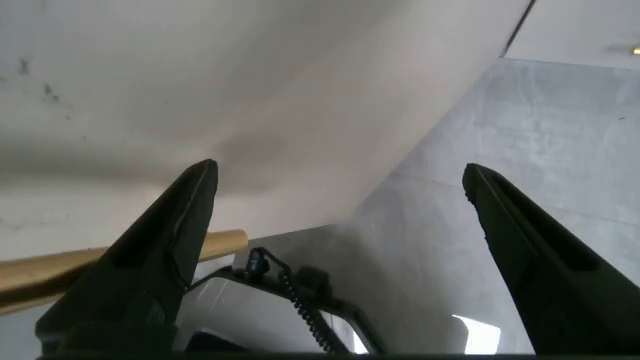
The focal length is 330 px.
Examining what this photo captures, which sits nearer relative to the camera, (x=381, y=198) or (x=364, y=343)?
(x=364, y=343)

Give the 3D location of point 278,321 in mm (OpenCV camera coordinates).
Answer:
(-61, 221, 508)

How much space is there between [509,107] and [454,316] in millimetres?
428

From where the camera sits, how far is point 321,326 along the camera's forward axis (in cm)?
49.2

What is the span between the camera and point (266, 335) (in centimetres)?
51.1

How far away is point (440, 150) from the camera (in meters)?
0.68

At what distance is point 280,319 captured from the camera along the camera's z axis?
50.8cm

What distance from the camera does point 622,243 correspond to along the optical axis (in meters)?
0.58

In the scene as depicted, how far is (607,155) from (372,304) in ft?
1.73

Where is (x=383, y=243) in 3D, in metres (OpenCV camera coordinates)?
(0.140, 0.137, 0.702)

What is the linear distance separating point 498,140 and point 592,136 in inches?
6.07

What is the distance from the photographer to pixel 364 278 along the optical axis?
0.71 meters

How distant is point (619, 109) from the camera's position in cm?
58.4

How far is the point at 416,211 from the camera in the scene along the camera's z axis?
685 mm

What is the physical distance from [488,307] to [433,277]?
113mm

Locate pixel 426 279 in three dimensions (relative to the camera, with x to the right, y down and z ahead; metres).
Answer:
(0.222, 0.206, 0.671)

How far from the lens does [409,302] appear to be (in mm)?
681

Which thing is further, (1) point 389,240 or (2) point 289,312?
(1) point 389,240

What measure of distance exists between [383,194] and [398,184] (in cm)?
3.8

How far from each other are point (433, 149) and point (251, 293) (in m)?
0.45
